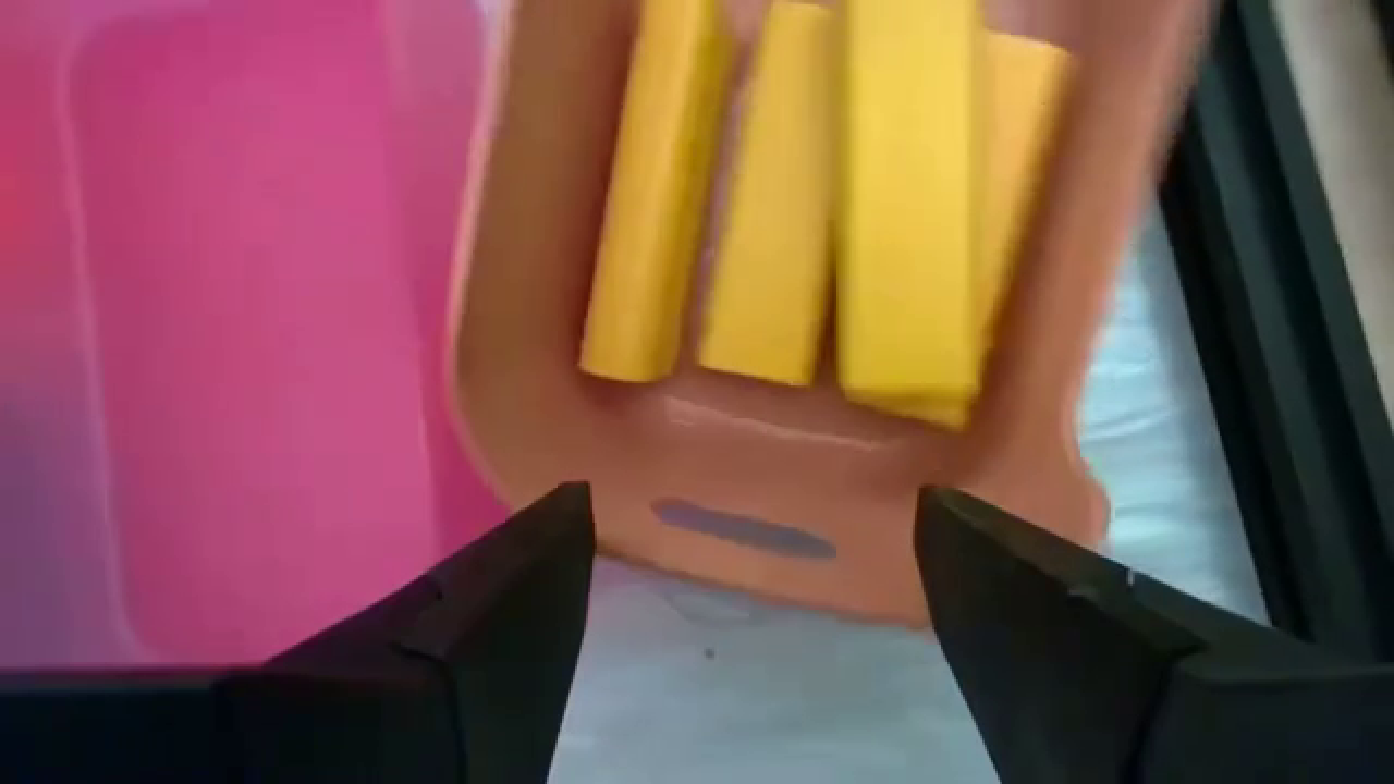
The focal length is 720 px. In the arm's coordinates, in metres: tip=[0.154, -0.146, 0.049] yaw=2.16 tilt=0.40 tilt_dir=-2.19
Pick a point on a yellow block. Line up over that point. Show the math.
Yellow block: pixel (685, 46)
Going straight down, the gripper lands at: (776, 479)
Offset right in the picture ≈ -0.018 m
Offset up in the picture ≈ 0.090 m
Picture right, in the arm's axes = (cos(yaw), sin(yaw)) = (cos(2.16), sin(2.16)) = (-0.556, 0.831)
Picture up, in the arm's axes = (-sin(yaw), cos(yaw)) = (-0.831, -0.556)
Move = offset right · picture right + offset up · picture up = -0.018 · (-0.556, 0.831) + 0.090 · (-0.831, -0.556) = (-0.065, -0.065) m
Target = tip + move = (0.154, -0.146) + (-0.065, -0.065) = (0.089, -0.211) m
Distance to move = √((-0.065)² + (-0.065)²) = 0.092 m
Lined up before moving (within 0.02 m)? 0.092 ≥ 0.02, so no
